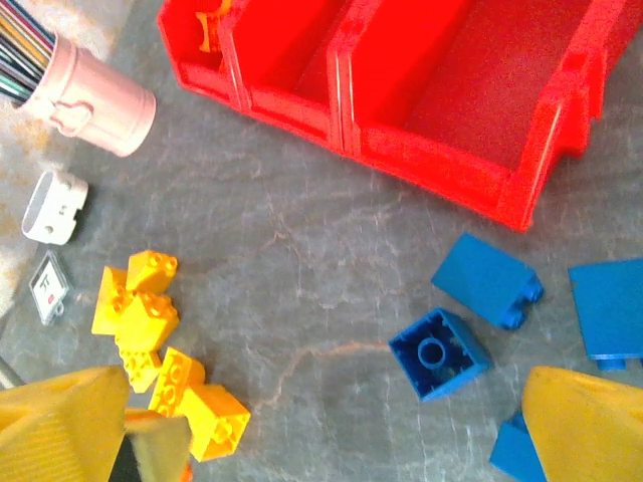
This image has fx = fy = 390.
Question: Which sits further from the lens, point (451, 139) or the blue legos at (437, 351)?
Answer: point (451, 139)

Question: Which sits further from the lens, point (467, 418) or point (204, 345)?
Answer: point (204, 345)

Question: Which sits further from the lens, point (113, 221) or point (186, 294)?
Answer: point (113, 221)

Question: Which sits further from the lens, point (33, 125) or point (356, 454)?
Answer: point (33, 125)

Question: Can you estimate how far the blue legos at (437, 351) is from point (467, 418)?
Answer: 1.8 inches

